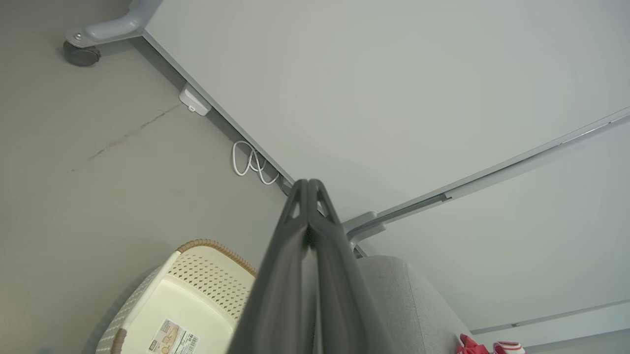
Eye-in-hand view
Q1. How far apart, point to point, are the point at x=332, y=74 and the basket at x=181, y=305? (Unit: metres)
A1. 0.639

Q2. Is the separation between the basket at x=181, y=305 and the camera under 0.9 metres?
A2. yes

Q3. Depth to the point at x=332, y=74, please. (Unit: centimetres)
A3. 64.8

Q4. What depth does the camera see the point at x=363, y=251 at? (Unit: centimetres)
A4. 108.9

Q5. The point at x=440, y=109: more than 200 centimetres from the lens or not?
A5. no

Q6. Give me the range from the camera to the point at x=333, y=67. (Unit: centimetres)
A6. 63.5

